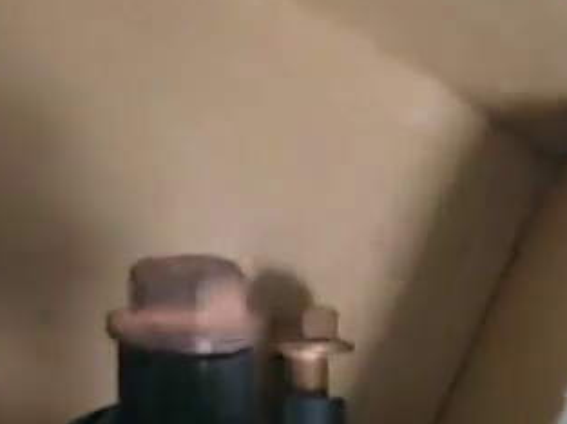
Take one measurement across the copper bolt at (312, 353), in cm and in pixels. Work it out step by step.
True size ≈ 1.7 cm
Endpoints: (291, 381), (337, 323)
Size in the image = √((337 - 291)² + (381 - 323)²) = 74 px
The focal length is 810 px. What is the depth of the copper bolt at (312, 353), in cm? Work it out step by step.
Distance = focal length × true size / size in the image = 810 × 1.7 / 74 = 18.6 cm
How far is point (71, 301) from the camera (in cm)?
19.2
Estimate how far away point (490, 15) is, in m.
0.186
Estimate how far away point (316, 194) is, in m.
0.206
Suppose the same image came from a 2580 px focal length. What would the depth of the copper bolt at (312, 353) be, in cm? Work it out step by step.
Distance = focal length × true size / size in the image = 2580 × 1.7 / 74 = 59.3 cm
